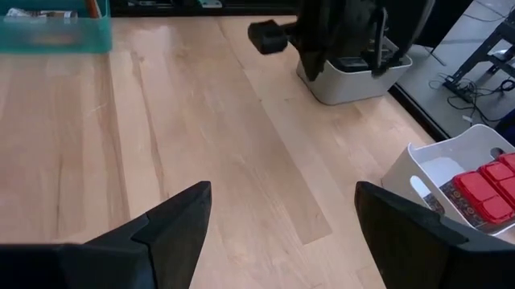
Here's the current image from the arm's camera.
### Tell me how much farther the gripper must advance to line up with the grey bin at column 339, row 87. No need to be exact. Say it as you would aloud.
Three hundred eighty-one millimetres.

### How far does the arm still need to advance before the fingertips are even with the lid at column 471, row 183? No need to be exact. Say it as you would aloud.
One hundred ninety-five millimetres.

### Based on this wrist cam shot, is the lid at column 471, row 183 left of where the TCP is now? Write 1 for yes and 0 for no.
0

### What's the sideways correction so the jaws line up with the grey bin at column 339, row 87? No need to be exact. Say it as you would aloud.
One hundred thirty-two millimetres to the right.

